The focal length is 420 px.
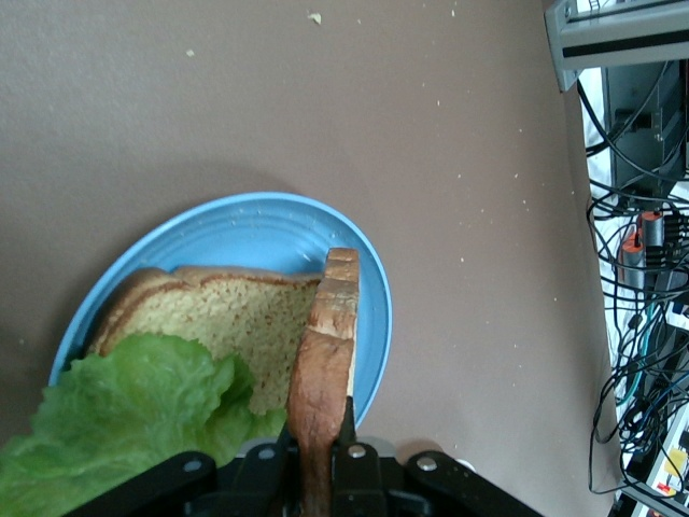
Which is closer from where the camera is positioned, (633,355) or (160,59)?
(160,59)

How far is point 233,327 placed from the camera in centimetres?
21.4

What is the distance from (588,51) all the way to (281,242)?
342 mm

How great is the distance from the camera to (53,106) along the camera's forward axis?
16.5 cm

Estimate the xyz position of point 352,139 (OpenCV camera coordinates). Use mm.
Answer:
(3, -78, 264)

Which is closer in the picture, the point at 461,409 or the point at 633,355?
the point at 461,409

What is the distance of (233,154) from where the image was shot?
21.7cm

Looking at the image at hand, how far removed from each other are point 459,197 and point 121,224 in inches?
10.06

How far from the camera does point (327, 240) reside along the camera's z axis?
25.2 cm

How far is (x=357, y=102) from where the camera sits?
260mm

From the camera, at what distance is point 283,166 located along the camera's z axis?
23.8cm

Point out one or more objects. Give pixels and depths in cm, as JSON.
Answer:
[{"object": "lettuce leaf", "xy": [129, 415], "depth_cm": 16.0}, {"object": "bottom bread slice", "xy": [215, 312], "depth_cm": 20.6}]

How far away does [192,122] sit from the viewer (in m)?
0.200

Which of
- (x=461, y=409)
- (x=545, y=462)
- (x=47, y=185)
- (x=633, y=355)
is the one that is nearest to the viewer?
(x=47, y=185)

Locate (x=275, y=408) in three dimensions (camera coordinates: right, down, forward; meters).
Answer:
(-0.043, 0.085, 0.242)

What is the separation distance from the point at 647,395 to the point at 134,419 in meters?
1.145

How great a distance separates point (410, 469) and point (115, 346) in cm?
13.1

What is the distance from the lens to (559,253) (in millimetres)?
504
